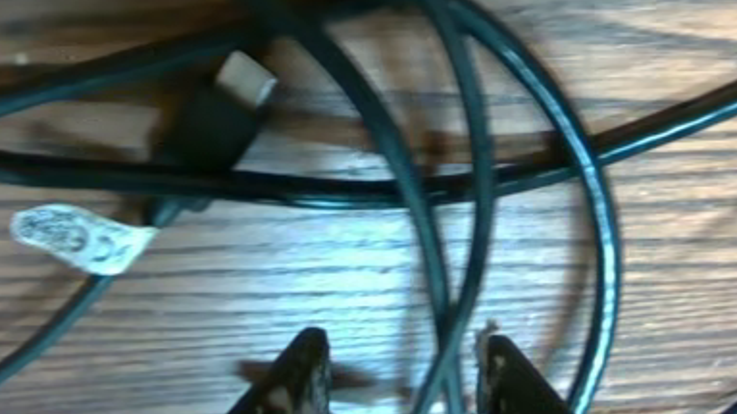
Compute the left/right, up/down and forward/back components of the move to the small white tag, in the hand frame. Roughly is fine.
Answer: left by 2 inches / up by 1 inch / forward by 0 inches
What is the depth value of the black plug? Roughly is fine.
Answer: 4 inches
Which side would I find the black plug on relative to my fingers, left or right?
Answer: left
